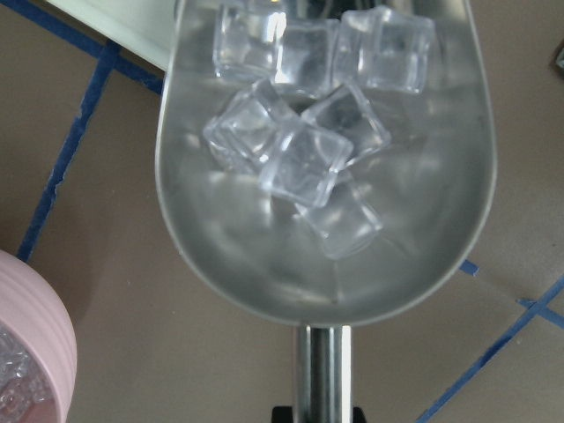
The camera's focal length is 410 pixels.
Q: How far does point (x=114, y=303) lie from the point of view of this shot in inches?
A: 13.5 inches
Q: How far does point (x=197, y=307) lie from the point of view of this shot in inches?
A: 13.7 inches
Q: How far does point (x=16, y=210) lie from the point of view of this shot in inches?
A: 12.2 inches
